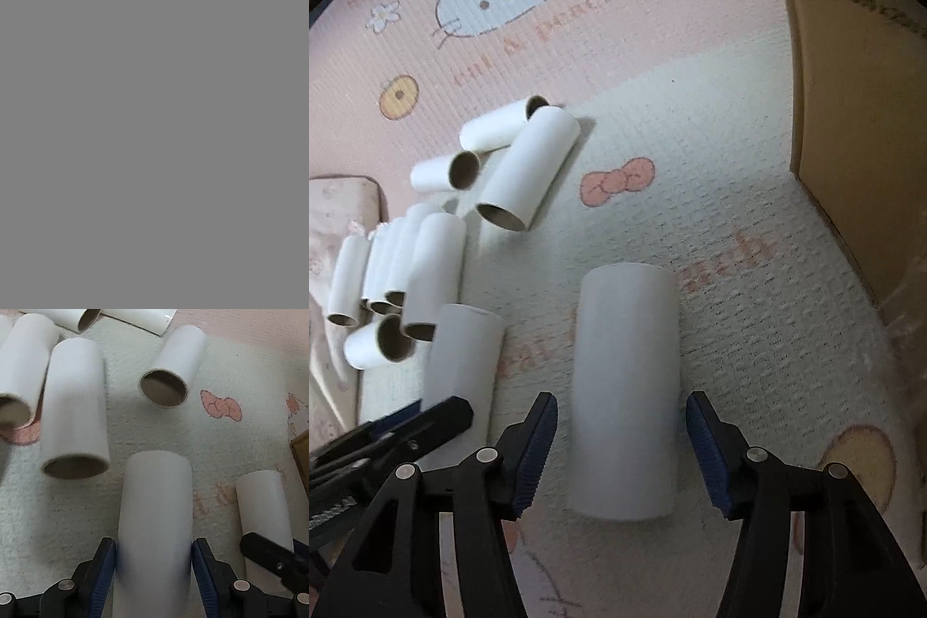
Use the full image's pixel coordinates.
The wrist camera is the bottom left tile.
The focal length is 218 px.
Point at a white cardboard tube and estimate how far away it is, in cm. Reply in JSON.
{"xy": [154, 536], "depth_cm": 10.4}
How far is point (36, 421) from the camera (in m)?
0.137
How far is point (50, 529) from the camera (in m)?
0.123
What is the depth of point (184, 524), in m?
0.112
